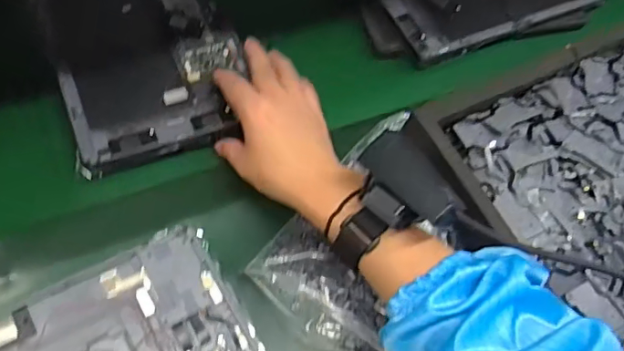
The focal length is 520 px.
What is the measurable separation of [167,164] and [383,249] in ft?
0.66

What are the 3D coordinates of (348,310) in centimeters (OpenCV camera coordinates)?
(2.7, 10.7, 40.3)

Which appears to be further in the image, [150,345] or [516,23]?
[516,23]

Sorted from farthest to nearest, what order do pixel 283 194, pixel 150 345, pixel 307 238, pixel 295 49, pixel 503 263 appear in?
pixel 295 49, pixel 307 238, pixel 283 194, pixel 503 263, pixel 150 345

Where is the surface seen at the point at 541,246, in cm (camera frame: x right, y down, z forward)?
(17.6, 5.8, 41.8)

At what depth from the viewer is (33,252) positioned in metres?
0.38

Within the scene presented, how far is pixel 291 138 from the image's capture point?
1.295 ft

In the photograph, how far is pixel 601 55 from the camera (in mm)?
531

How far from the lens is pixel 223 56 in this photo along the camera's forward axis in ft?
1.62

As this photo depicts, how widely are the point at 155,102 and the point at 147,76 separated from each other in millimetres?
31

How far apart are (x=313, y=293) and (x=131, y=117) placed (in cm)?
21.7

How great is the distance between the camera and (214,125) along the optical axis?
0.45m

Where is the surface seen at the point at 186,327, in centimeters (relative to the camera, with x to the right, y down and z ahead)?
(-7.2, 8.7, 28.2)

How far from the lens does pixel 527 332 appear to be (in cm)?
30.3

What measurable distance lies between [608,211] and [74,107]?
1.461 ft

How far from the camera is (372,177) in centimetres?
34.9

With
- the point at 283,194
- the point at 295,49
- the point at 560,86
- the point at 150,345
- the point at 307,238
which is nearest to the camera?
the point at 150,345

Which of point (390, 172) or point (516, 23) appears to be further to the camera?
point (516, 23)

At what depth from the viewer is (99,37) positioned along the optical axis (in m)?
0.49

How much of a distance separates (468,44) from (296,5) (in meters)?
0.18

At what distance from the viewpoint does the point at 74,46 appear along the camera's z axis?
0.48 meters

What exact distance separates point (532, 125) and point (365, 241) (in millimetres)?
208

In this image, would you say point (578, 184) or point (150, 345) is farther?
point (578, 184)
